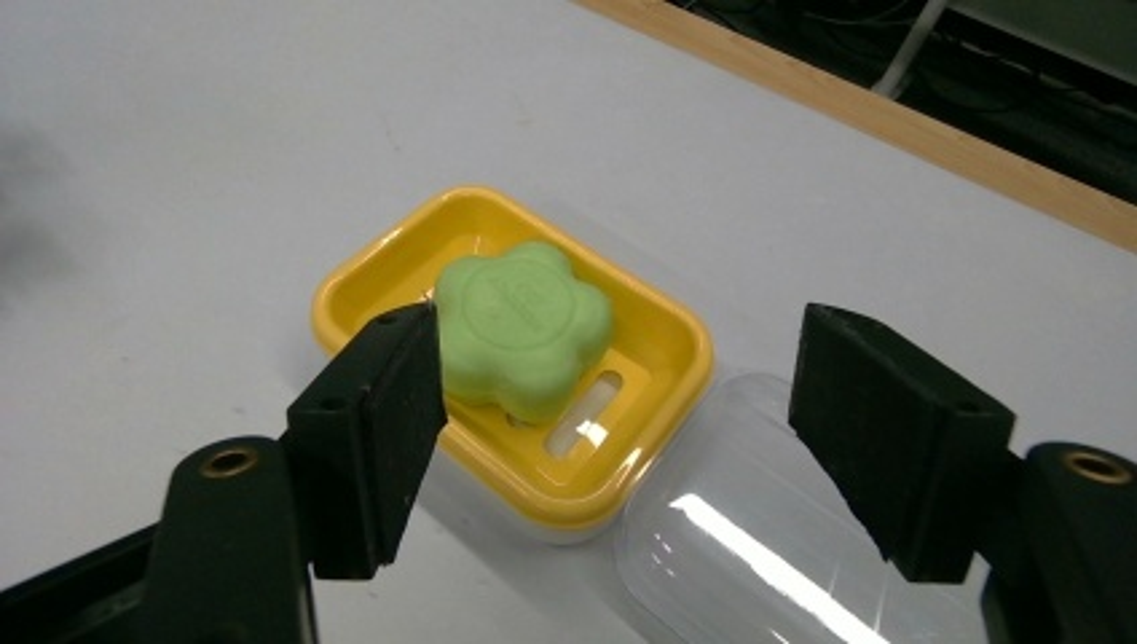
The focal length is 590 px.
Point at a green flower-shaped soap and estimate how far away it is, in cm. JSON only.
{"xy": [524, 315], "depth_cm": 19.4}
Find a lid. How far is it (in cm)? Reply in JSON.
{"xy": [746, 556], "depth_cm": 19.9}
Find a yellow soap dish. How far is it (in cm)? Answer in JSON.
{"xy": [561, 468], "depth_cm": 20.7}
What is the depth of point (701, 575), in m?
0.195
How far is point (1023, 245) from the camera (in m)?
0.295
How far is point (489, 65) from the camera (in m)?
0.350
